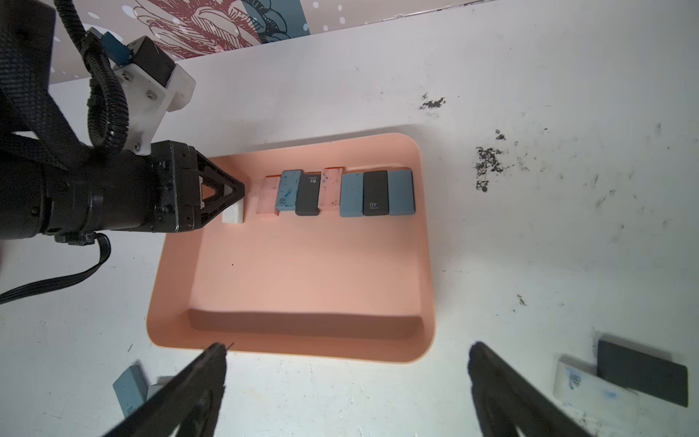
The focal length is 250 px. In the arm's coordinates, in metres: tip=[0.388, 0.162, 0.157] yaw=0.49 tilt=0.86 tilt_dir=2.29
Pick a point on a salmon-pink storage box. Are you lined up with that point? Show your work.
Salmon-pink storage box: at (302, 272)
Going straight down, the gripper lands at: (387, 335)
Offset right in the picture ≈ -0.085 m
Offset up in the picture ≈ 0.055 m
Picture right, in the arm's axes = (cos(yaw), sin(yaw)) = (cos(0.49), sin(0.49)) = (0.882, 0.471)
Picture up, in the arm's axes = (-sin(yaw), cos(yaw)) = (-0.471, 0.882)
Move = offset right × picture right + offset up × picture up = -0.085 × (0.882, 0.471) + 0.055 × (-0.471, 0.882) = (-0.101, 0.008) m
New position = tip + move = (0.388, 0.162) + (-0.101, 0.008) = (0.287, 0.170) m
Length of the move = √((-0.101)² + 0.008²) = 0.101 m
Lined up (within 0.02 m)? 0.101 ≥ 0.02, so no
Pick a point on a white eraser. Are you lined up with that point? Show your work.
White eraser: at (233, 217)
Going straight down, the gripper lands at: (387, 335)
Offset right in the picture ≈ -0.174 m
Offset up in the picture ≈ 0.116 m
Picture right, in the arm's axes = (cos(yaw), sin(yaw)) = (cos(0.49), sin(0.49)) = (0.882, 0.471)
Picture up, in the arm's axes = (-sin(yaw), cos(yaw)) = (-0.471, 0.882)
Move = offset right × picture right + offset up × picture up = -0.174 × (0.882, 0.471) + 0.116 × (-0.471, 0.882) = (-0.208, 0.020) m
New position = tip + move = (0.388, 0.162) + (-0.208, 0.020) = (0.180, 0.182) m
Length of the move = √((-0.208)² + 0.020²) = 0.209 m
Lined up (within 0.02 m)? 0.209 ≥ 0.02, so no
